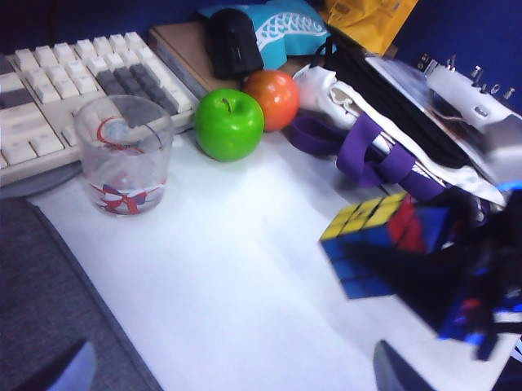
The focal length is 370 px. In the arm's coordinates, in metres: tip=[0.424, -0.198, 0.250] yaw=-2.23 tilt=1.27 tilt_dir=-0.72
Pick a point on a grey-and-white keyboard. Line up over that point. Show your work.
Grey-and-white keyboard: pixel (47, 81)
Where the gripper would land: below the image
Offset right in the image ≈ -0.188 m
Offset up in the image ≈ 0.293 m
Image right, in the arm's axes = (cos(yaw), sin(yaw)) = (cos(-2.23), sin(-2.23)) = (-0.612, -0.790)
Image up, in the arm's axes = (-sin(yaw), cos(yaw)) = (0.790, -0.612)
Move = offset right × image right + offset up × image up = -0.188 × (-0.612, -0.790) + 0.293 × (0.790, -0.612) = (0.347, -0.031) m
Target = tip + move = (0.424, -0.198) + (0.347, -0.031) = (0.771, -0.229) m
Length of the move = √(0.347² + (-0.031)²) = 0.348 m
Already lined up (within 0.02 m)? 0.348 ≥ 0.02, so no
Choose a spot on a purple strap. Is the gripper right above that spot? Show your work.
Purple strap: pixel (311, 134)
Where the gripper would land: below the image
Offset right in the image ≈ 0.099 m
Offset up in the image ≈ 0.346 m
Image right, in the arm's axes = (cos(yaw), sin(yaw)) = (cos(-2.23), sin(-2.23)) = (-0.612, -0.790)
Image up, in the arm's axes = (-sin(yaw), cos(yaw)) = (0.790, -0.612)
Move = offset right × image right + offset up × image up = 0.099 × (-0.612, -0.790) + 0.346 × (0.790, -0.612) = (0.213, -0.290) m
Target = tip + move = (0.424, -0.198) + (0.213, -0.290) = (0.637, -0.488) m
Length of the move = √(0.213² + (-0.290)²) = 0.360 m
Lined up (within 0.02 m)? 0.360 ≥ 0.02, so no
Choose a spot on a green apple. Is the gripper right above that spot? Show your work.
Green apple: pixel (229, 116)
Where the gripper would land: below the image
Offset right in the image ≈ -0.008 m
Offset up in the image ≈ 0.294 m
Image right, in the arm's axes = (cos(yaw), sin(yaw)) = (cos(-2.23), sin(-2.23)) = (-0.612, -0.790)
Image up, in the arm's axes = (-sin(yaw), cos(yaw)) = (0.790, -0.612)
Move = offset right × image right + offset up × image up = -0.008 × (-0.612, -0.790) + 0.294 × (0.790, -0.612) = (0.237, -0.174) m
Target = tip + move = (0.424, -0.198) + (0.237, -0.174) = (0.661, -0.372) m
Length of the move = √(0.237² + (-0.174)²) = 0.294 m
Lined up (within 0.02 m)? 0.294 ≥ 0.02, so no
